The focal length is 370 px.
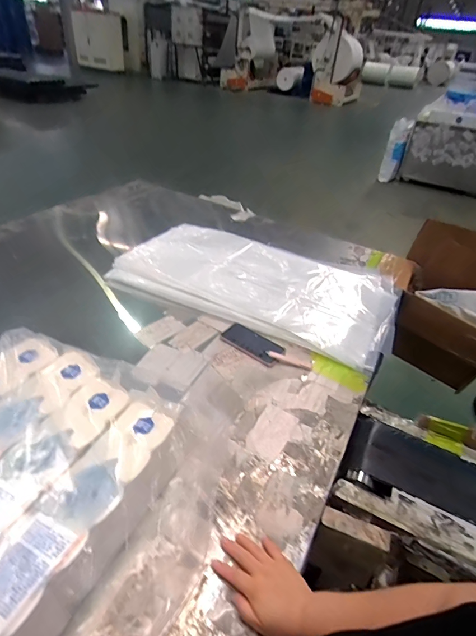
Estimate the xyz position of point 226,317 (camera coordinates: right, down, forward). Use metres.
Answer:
(-0.032, -0.001, 1.023)

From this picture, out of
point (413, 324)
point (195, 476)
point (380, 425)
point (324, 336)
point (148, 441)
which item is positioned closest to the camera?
point (148, 441)

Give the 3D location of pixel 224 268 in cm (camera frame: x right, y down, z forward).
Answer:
(-4.3, -16.2, 120.3)

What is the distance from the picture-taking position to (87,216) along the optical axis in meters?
1.546

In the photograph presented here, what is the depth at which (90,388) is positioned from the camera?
640mm

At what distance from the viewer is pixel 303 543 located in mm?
596

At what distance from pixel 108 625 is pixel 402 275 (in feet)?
4.436

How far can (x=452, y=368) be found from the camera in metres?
1.270

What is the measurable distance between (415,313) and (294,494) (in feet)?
2.747

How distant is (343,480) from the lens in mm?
681

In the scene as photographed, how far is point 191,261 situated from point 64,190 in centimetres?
159.6

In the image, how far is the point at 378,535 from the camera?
0.609 m

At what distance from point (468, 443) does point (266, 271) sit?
71.8 centimetres

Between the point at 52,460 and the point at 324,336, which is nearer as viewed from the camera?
the point at 52,460

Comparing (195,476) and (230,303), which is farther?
(230,303)

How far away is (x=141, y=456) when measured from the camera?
54.9cm

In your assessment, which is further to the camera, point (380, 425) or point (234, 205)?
point (234, 205)

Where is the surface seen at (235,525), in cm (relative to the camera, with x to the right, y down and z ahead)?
(-0.4, 34.3, 60.8)

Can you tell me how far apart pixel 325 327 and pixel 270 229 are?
719mm

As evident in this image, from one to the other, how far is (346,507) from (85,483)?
43.7 centimetres

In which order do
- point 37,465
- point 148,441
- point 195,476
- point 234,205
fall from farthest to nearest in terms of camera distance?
point 234,205, point 195,476, point 148,441, point 37,465

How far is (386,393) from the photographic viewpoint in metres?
2.057

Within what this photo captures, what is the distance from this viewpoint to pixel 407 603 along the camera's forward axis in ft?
1.332
